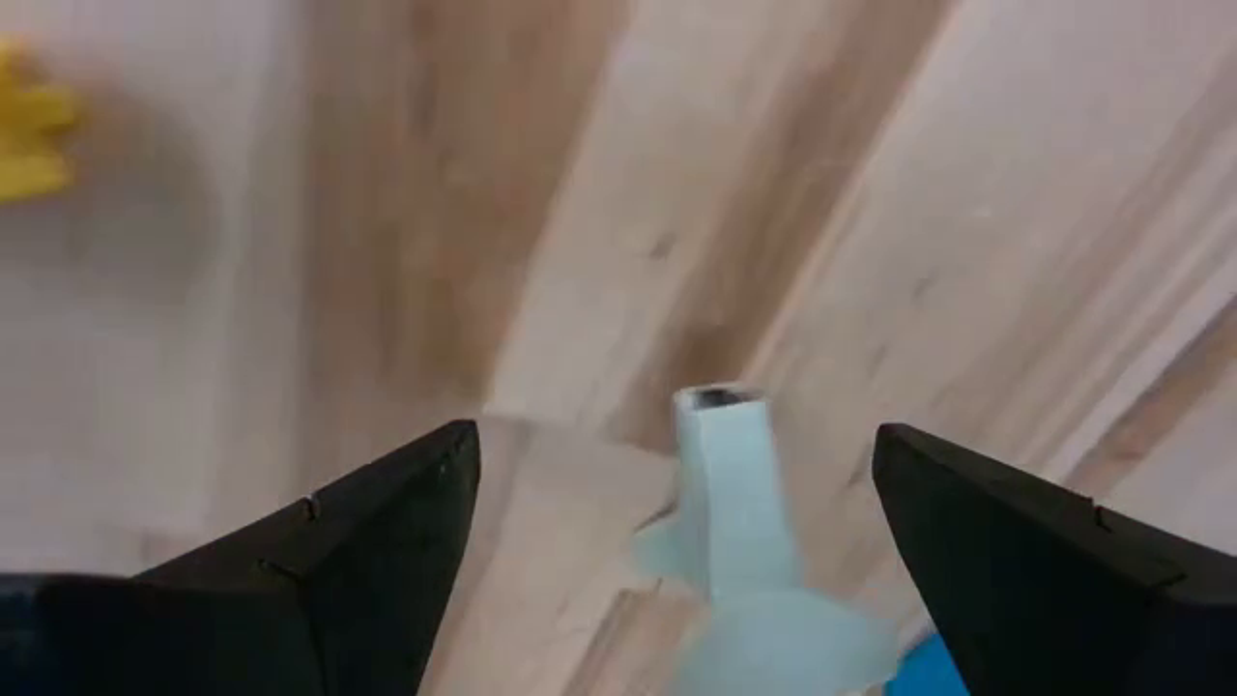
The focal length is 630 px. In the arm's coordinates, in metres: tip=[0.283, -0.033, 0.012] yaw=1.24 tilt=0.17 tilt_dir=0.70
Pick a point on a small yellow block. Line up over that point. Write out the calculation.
Small yellow block: pixel (35, 107)
Spot straight below the gripper: (680, 462)
Error right in the image ~ -0.085 m
Error up in the image ~ 0.059 m
Image right, in the arm's axes = (cos(yaw), sin(yaw)) = (cos(1.24), sin(1.24)) = (0.325, 0.946)
Image up, in the arm's axes = (-sin(yaw), cos(yaw)) = (-0.946, 0.325)
Move = error right * image right + error up * image up = -0.085 * (0.325, 0.946) + 0.059 * (-0.946, 0.325) = (-0.083, -0.061) m
Goal = tip + move = (0.283, -0.033) + (-0.083, -0.061) = (0.200, -0.094) m
Length of the move = sqrt((-0.083)**2 + (-0.061)**2) = 0.103 m
Lined up to begin with (within 0.02 m)? 0.103 >= 0.02, so no
